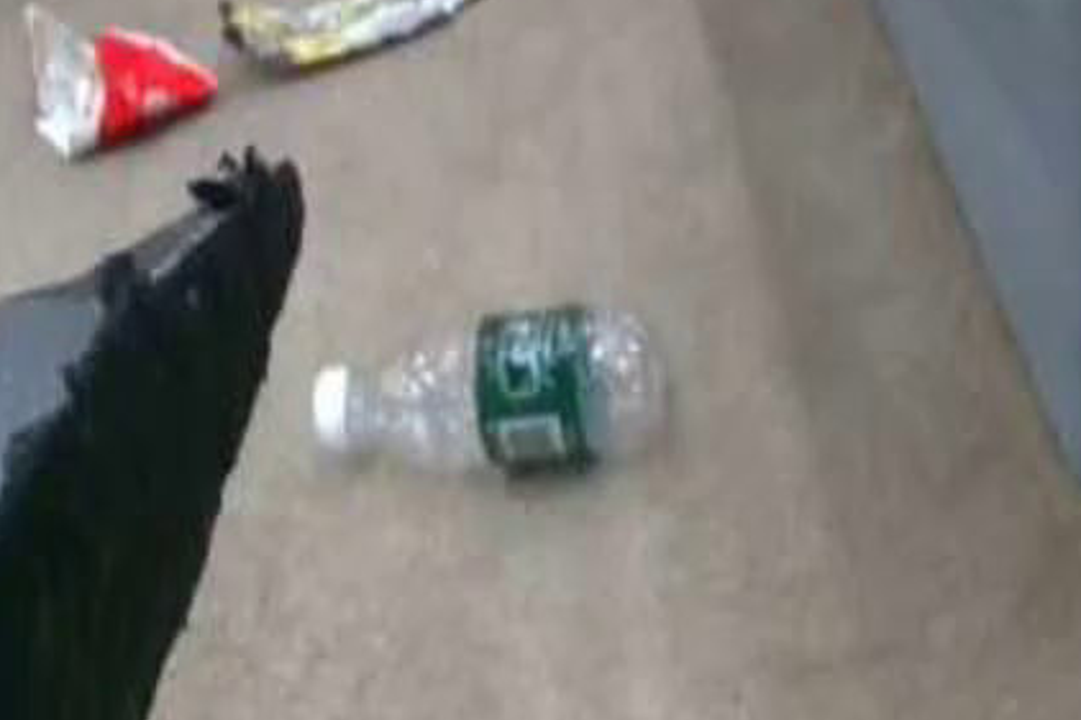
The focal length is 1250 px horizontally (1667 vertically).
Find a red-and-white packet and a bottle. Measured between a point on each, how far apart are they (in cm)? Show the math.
Red-and-white packet: at (106, 88), depth ≈ 89.5 cm
Bottle: at (552, 390), depth ≈ 61.4 cm
Gap in the image plane ≈ 38.1 cm
Depth gap = 89.5 − 61.4 = 28.1 cm
Total distance = √(gap in the image plane² + depth gap²) = √(38.1² + 28.1²) = 47.3 cm
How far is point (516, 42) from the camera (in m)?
0.93
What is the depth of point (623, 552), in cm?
60.5
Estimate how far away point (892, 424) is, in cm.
63.4
